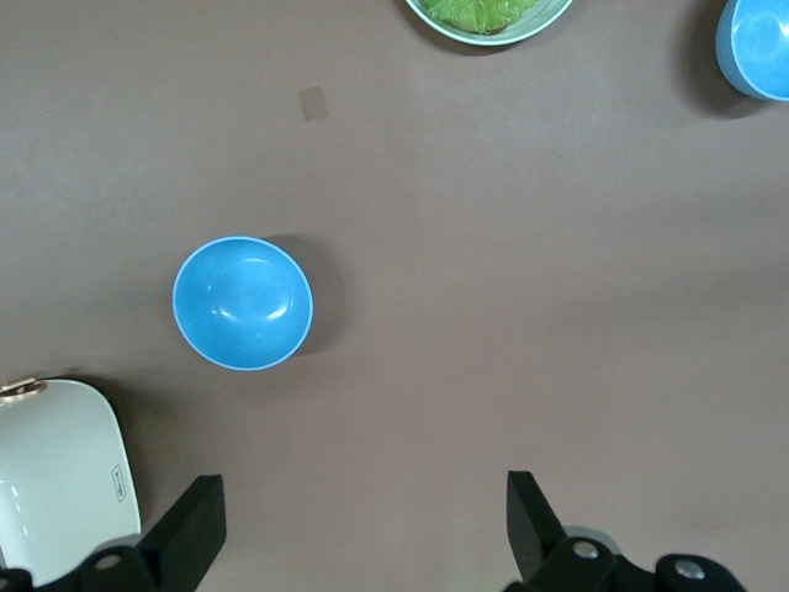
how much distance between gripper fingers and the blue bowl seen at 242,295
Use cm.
The blue bowl seen at 242,295 sits 38cm from the gripper's fingertips.
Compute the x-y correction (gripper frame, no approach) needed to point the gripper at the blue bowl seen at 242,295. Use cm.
The sideways and vertical offset from the gripper's axis to the blue bowl seen at 242,295 is 15cm left and 4cm up.
